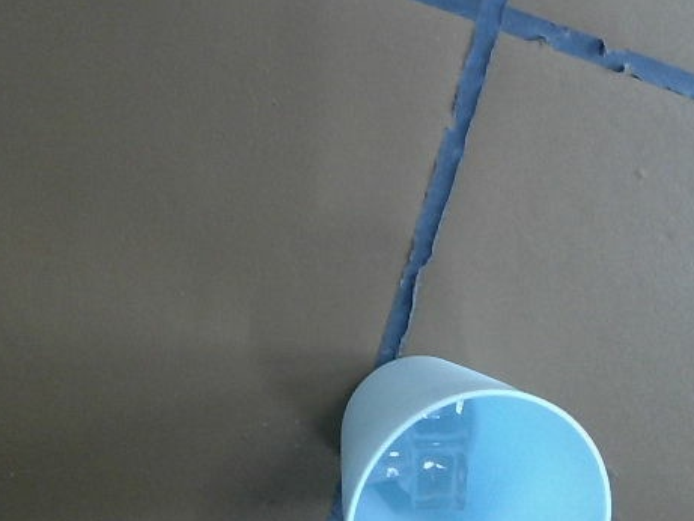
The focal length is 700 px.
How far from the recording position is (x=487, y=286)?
10.73 inches

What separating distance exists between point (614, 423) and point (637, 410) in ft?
0.04

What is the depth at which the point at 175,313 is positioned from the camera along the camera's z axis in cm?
25.8

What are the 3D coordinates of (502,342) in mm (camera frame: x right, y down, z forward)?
(62, 33, 276)

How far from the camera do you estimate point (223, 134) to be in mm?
253

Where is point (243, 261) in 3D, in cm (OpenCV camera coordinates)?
(-3.8, 0.0, 25.9)

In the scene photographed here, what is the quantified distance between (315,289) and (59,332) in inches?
3.56

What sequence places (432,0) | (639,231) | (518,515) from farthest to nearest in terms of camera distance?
(639,231)
(432,0)
(518,515)

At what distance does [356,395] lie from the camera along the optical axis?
0.26 meters

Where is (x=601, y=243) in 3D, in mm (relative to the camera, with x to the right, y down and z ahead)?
(103, -7, 277)

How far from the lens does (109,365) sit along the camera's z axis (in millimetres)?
257

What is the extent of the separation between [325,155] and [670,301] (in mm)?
155

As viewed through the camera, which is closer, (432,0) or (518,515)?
(518,515)

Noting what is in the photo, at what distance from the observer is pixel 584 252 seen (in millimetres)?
277

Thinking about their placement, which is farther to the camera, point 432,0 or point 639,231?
point 639,231

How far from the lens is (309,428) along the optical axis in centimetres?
26.9

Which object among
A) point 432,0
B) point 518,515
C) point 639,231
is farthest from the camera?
point 639,231

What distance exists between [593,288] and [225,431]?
0.15 m

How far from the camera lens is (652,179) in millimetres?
277

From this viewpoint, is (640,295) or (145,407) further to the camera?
(640,295)

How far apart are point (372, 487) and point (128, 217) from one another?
13.2 cm

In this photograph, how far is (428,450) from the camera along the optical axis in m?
0.27

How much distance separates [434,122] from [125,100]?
111 mm
